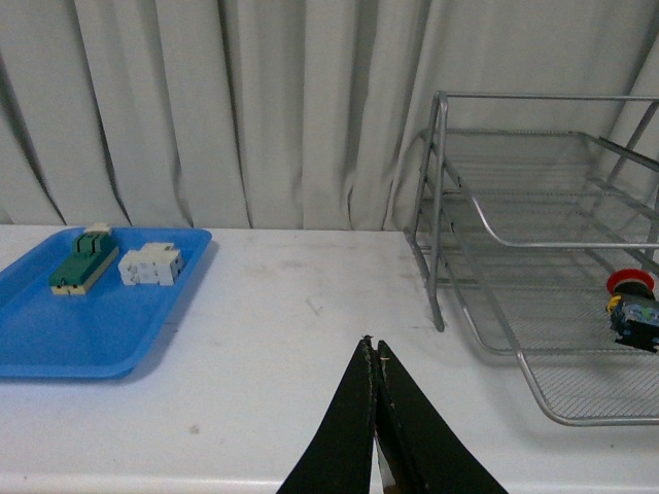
the spot at (553, 292) or the spot at (128, 243) in front:
the spot at (553, 292)
distance the spot at (445, 321) to the green-and-beige block at (83, 262):
20 inches
the spot at (580, 470)/the spot at (188, 60) closer to camera:
the spot at (580, 470)
camera-to-white blocky breaker at (150, 263) distance:
23 inches
camera-to-green-and-beige block at (83, 262) distance:
23 inches
